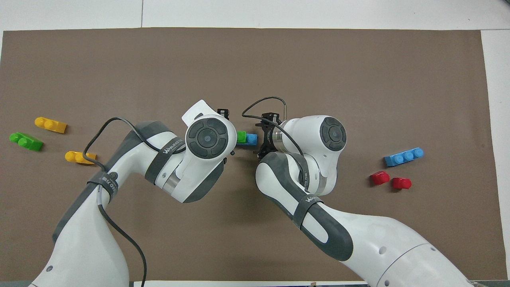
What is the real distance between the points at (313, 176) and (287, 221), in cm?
32.7
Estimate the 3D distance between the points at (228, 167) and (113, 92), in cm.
44.4
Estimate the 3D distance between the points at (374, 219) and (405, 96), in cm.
59.9
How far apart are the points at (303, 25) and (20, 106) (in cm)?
95.6
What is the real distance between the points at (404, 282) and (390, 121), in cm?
61.6
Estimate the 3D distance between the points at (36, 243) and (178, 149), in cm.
67.4
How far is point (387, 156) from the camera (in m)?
0.84
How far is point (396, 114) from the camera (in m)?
0.87
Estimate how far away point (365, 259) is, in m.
0.40
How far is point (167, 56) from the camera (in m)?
0.89
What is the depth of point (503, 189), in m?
0.84
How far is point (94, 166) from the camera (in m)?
0.84
